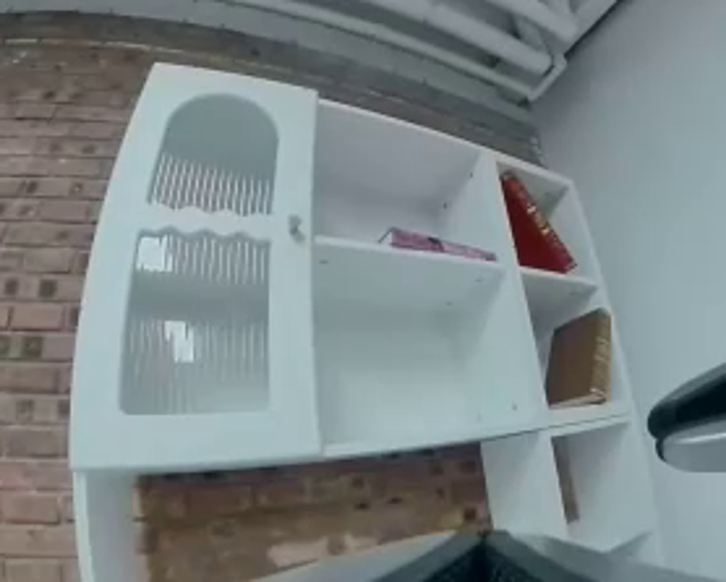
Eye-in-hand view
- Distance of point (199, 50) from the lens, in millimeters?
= 1124
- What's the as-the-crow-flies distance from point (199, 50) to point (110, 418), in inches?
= 44.0
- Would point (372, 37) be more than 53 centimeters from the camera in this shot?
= Yes.
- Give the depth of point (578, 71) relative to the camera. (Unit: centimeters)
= 133.9
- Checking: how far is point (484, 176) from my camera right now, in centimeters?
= 86.6
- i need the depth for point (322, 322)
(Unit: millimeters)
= 834
